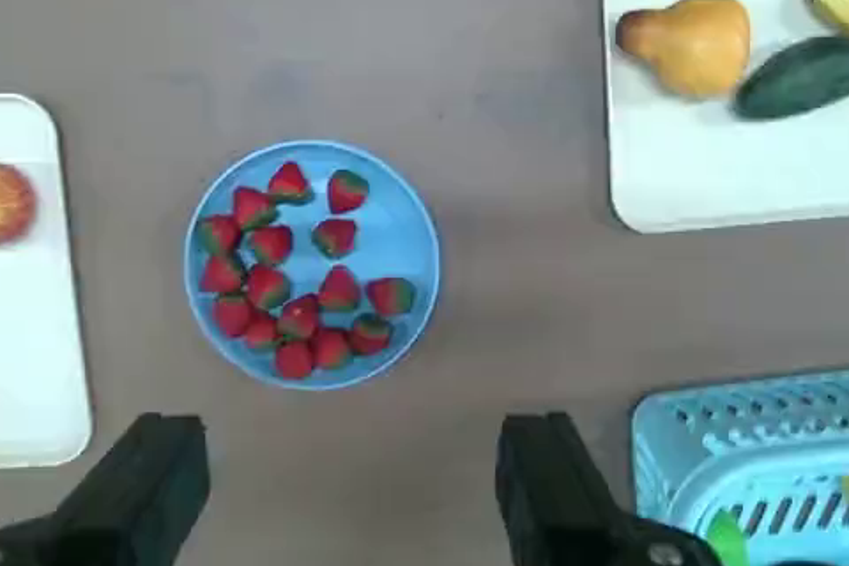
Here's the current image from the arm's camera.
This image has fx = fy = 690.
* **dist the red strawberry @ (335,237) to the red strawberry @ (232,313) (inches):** 4.0
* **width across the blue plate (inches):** 7.8
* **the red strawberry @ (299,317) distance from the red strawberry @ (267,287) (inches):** 1.3
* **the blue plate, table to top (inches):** 0.8
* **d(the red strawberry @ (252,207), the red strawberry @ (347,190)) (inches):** 2.9
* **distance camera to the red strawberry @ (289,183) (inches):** 20.3
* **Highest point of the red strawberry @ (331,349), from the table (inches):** 1.2
